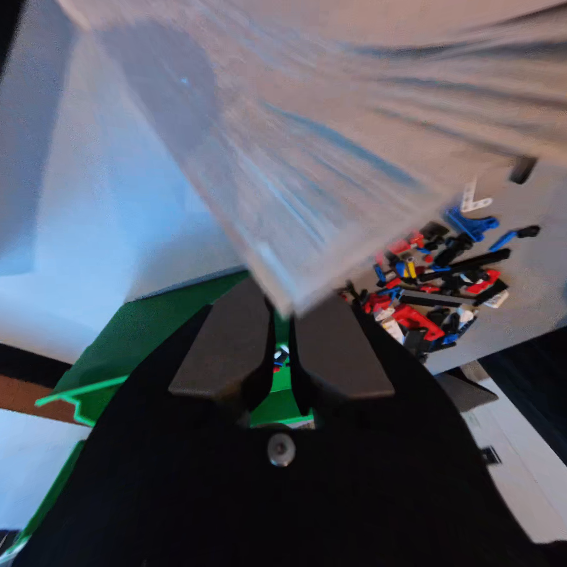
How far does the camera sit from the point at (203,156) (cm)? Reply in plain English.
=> It's about 16.5 cm away.
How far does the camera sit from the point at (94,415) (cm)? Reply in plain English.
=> It's about 20.7 cm away.
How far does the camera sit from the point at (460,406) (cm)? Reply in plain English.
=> It's about 56.3 cm away.
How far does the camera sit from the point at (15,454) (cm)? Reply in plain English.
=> It's about 36.4 cm away.
